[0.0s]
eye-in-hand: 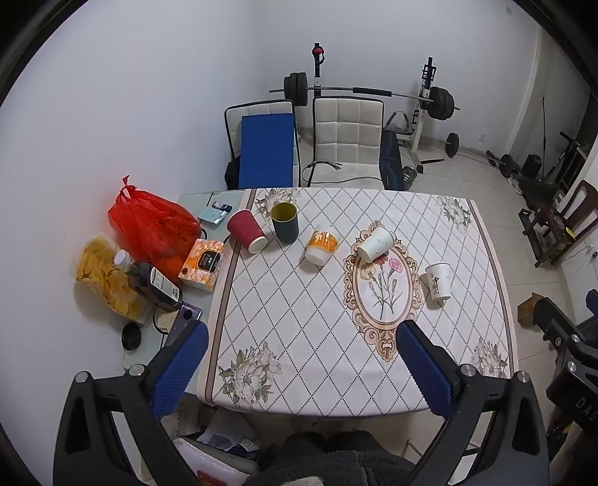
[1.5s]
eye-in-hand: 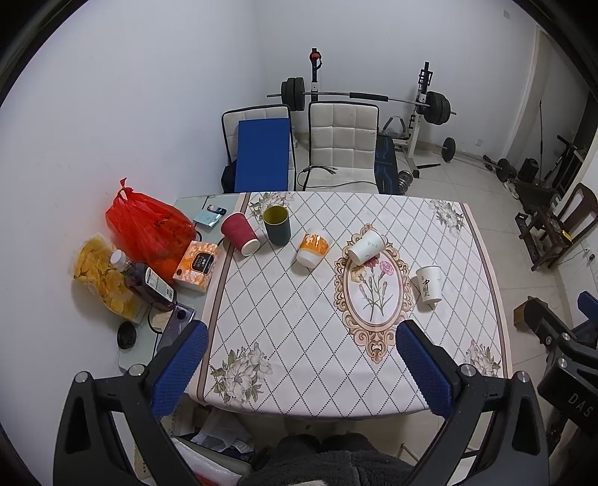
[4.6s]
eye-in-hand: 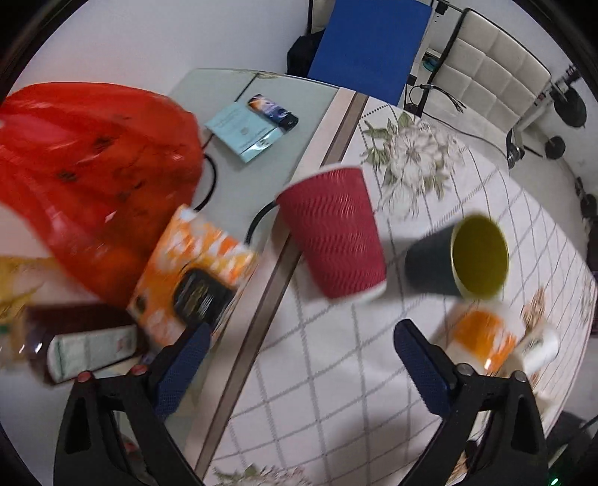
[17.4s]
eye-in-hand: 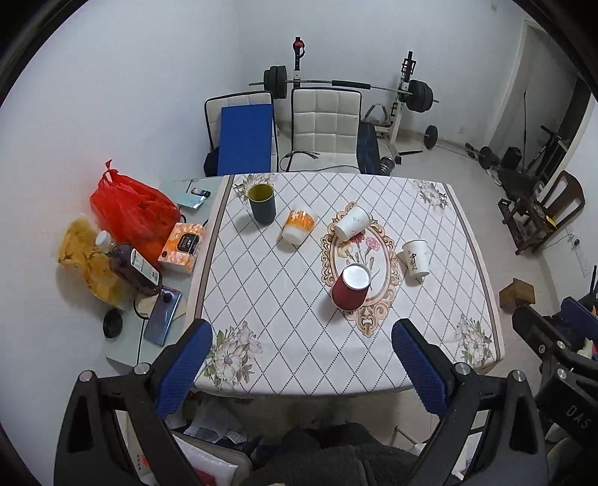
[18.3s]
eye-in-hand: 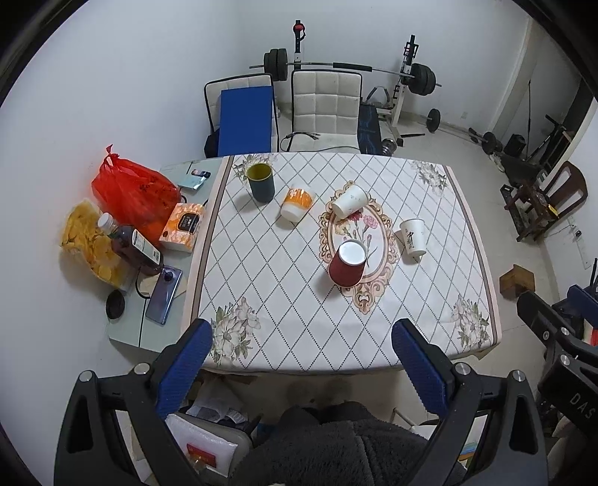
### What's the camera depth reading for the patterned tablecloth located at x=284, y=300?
Approx. 526 mm

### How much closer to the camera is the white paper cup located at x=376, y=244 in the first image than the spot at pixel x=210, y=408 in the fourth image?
306 mm

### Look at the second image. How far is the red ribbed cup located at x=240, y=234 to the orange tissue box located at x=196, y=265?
Approx. 148 mm

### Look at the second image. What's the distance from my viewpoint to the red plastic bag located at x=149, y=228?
Approx. 526 mm

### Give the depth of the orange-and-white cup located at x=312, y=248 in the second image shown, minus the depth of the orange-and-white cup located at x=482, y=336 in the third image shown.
404 mm

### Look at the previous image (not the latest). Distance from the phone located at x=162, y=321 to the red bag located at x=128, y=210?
Approx. 302 mm

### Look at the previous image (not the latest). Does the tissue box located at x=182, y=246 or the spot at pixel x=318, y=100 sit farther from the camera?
The spot at pixel x=318, y=100

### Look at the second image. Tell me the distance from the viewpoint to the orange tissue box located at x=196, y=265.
Approx. 583 mm

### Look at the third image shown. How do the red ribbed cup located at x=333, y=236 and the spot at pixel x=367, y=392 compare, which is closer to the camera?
The red ribbed cup located at x=333, y=236

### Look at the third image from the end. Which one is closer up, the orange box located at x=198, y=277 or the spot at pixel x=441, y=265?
The spot at pixel x=441, y=265

